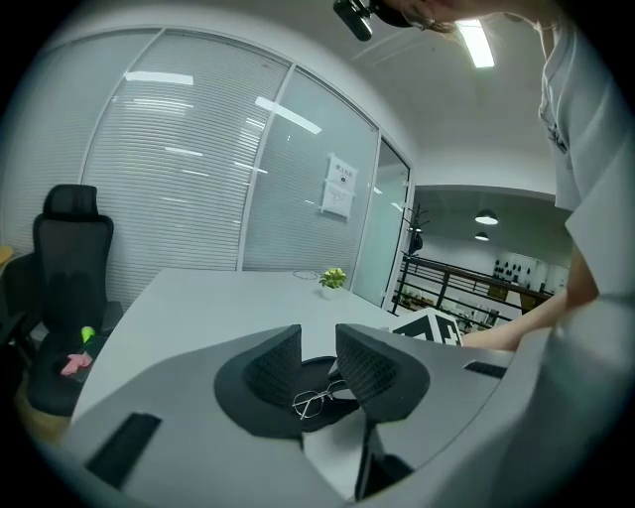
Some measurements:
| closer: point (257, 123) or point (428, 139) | point (257, 123) |
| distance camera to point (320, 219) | 44.7 inches |
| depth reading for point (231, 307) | 18.2 inches |
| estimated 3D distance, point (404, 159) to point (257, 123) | 74.2 inches |
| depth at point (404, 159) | 66.0 inches |
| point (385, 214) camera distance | 68.0 inches |
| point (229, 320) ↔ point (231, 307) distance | 3.2 inches |
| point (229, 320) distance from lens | 15.4 inches |
